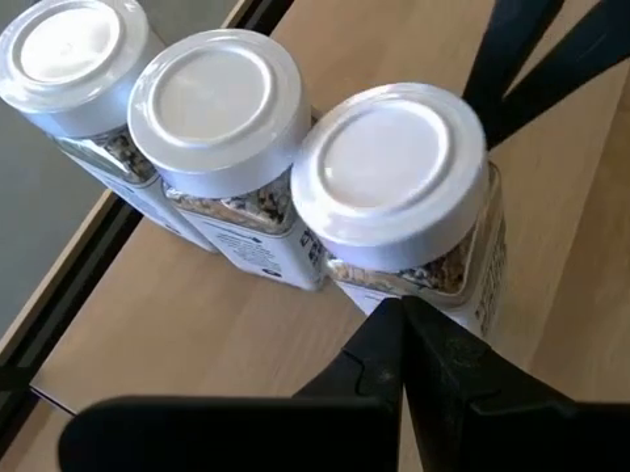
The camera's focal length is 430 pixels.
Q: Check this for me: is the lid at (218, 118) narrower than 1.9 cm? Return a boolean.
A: False
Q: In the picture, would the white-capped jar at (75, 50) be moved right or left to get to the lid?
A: right
